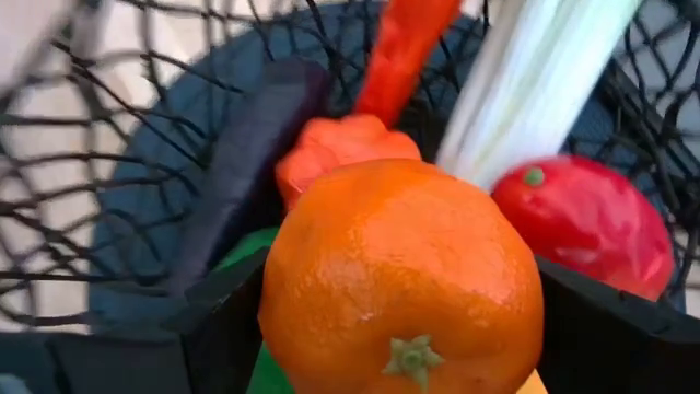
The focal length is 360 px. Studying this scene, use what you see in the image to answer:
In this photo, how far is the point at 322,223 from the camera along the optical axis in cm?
7.9

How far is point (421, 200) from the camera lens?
0.254ft

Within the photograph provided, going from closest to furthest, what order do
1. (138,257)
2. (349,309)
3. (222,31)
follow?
(349,309) < (138,257) < (222,31)

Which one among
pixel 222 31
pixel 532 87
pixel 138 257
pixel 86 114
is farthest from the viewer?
pixel 222 31

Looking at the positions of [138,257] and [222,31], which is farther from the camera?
[222,31]

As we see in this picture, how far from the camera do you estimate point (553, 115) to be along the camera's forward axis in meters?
0.15

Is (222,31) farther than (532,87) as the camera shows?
Yes

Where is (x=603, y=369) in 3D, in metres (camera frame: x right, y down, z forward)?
(0.048, 0.032, 0.066)

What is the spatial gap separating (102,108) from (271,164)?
0.483 ft

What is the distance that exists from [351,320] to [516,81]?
0.14m

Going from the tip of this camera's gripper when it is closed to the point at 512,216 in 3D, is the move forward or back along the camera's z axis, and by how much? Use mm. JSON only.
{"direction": "forward", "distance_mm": 29}

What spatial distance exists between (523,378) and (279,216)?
13.3 centimetres

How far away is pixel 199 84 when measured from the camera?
24.3 cm

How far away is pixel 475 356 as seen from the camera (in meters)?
0.07

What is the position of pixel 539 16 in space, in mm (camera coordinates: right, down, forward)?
(79, -77, 148)

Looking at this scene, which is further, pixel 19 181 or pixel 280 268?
pixel 19 181

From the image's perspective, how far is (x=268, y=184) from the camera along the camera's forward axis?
17.3cm

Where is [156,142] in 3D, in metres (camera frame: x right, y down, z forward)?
(-0.126, -0.036, 0.227)

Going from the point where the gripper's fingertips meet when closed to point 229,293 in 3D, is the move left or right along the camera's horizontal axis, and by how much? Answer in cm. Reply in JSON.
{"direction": "left", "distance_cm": 3.6}

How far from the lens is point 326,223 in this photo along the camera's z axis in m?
0.08

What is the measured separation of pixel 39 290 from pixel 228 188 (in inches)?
5.39

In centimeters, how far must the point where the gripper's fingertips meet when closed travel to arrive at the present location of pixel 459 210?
3.8

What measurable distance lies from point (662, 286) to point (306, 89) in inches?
6.83

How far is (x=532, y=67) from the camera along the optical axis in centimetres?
15.2

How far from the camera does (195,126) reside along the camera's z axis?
0.762ft

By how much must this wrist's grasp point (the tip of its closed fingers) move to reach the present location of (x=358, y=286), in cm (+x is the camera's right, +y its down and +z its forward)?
(-0.9, -0.2, -4.1)
